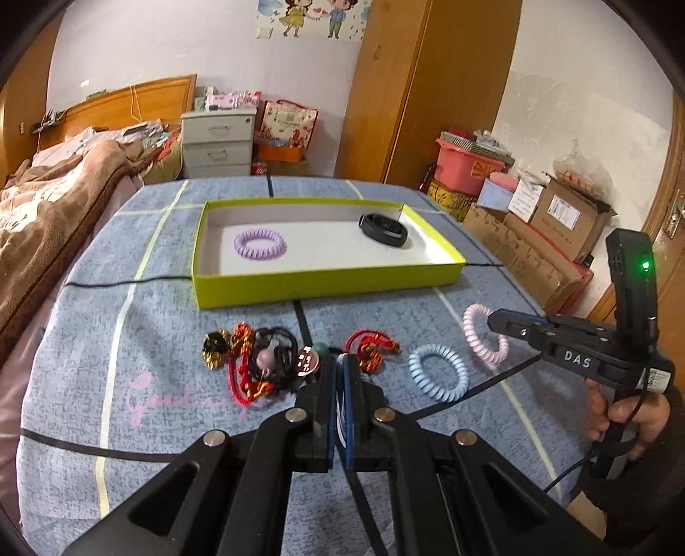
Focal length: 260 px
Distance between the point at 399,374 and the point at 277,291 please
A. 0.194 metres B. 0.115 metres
B

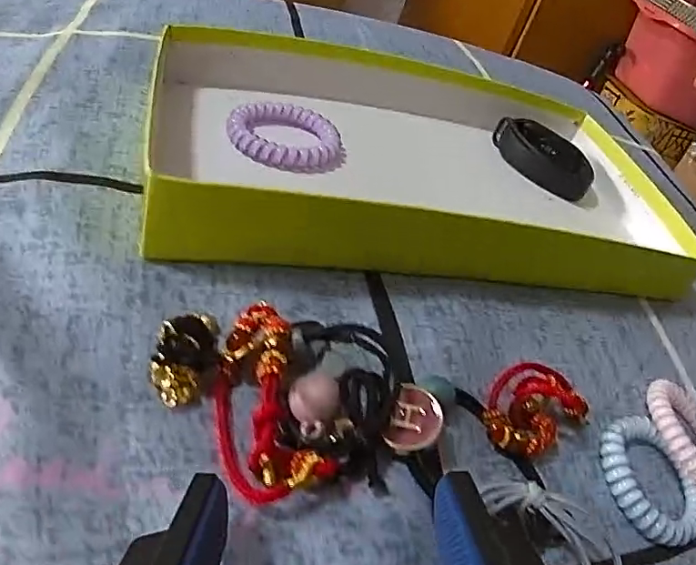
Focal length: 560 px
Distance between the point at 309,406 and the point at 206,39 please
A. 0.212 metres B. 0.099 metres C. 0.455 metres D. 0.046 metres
A

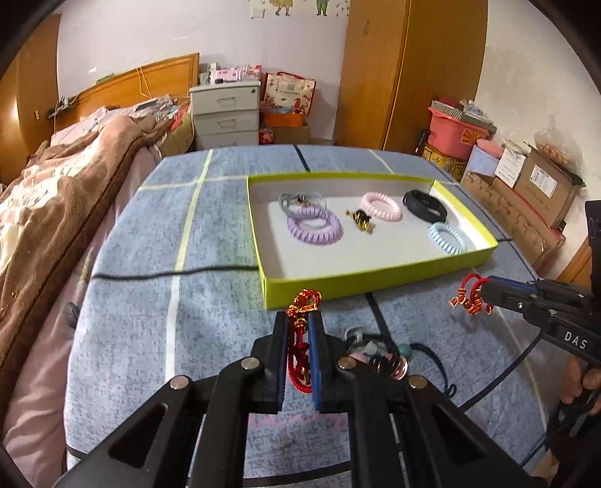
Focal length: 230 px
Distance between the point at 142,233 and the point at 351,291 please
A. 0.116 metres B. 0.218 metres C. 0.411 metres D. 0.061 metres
B

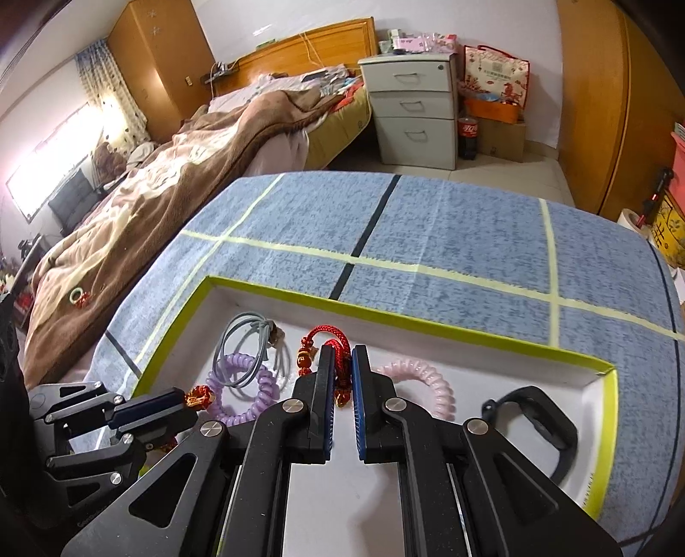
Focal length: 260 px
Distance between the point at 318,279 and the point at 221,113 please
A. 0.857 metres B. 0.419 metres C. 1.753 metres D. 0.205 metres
C

